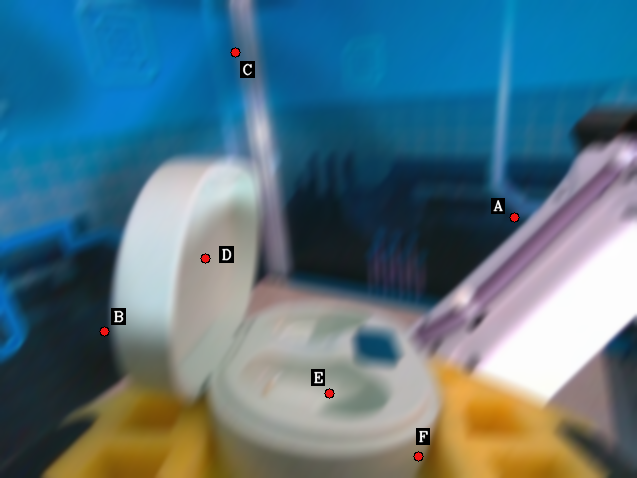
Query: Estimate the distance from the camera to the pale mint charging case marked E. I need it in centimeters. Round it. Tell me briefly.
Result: Around 7 centimeters.
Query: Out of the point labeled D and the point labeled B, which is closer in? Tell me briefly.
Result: The point labeled D is in front.
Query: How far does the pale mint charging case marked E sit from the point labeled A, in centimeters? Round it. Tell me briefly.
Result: Just about 70 centimeters.
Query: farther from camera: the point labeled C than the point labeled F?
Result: yes
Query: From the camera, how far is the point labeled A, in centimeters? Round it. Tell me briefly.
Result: About 68 centimeters.
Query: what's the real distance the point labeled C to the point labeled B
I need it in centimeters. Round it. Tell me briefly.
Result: Straight line: 60 centimeters.
